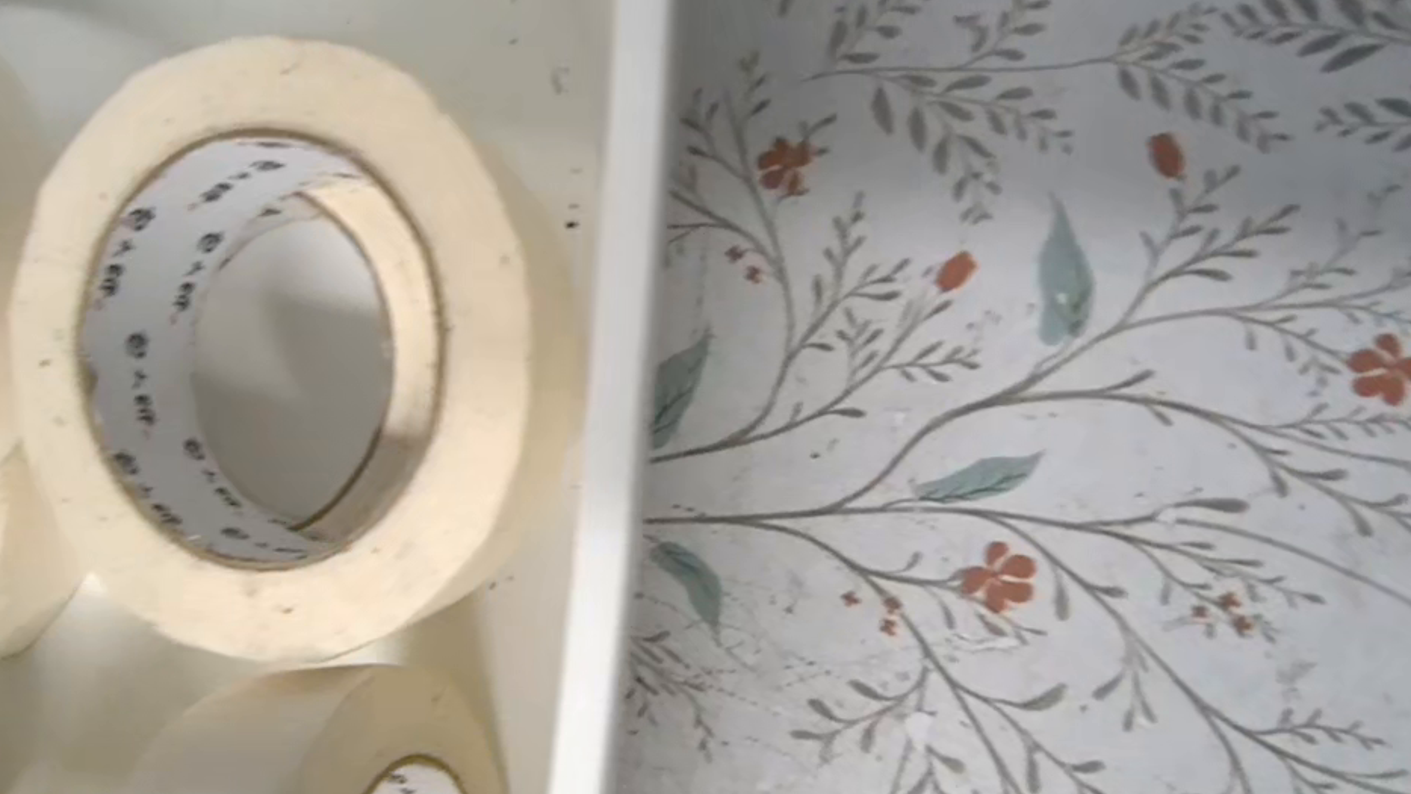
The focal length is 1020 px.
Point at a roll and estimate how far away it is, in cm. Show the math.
Position in the image: (248, 135)
Endpoints: (153, 67), (420, 618)
Size in the image = √((420 - 153)² + (618 - 67)²) = 612 px
Actual size ≈ 11.7 cm
Depth = focal length × actual size / size in the image = 1020 × 11.7 / 612 = 19.5 cm
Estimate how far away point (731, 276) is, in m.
0.26
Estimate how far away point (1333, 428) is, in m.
0.23
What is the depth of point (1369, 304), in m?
0.22
